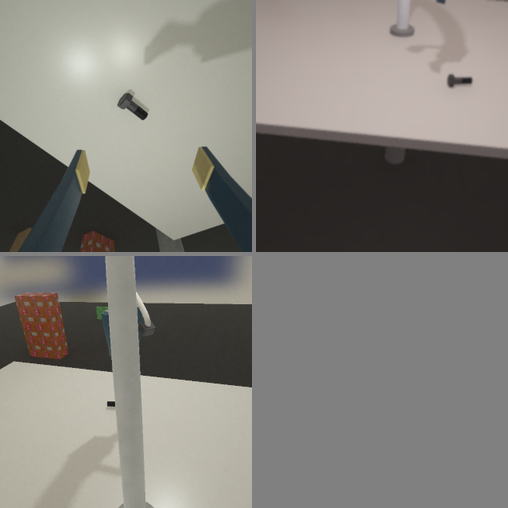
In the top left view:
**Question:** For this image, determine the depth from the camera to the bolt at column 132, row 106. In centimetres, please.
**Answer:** Roughly 30.0cm

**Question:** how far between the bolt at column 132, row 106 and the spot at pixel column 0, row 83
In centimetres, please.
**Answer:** Roughly 25.7cm

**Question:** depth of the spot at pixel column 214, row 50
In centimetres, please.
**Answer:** Roughly 27.3cm

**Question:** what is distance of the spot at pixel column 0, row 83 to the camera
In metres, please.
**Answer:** Roughly 0.291m

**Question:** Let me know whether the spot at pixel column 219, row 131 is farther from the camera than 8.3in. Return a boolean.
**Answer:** True

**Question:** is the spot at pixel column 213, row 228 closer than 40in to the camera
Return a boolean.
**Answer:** False

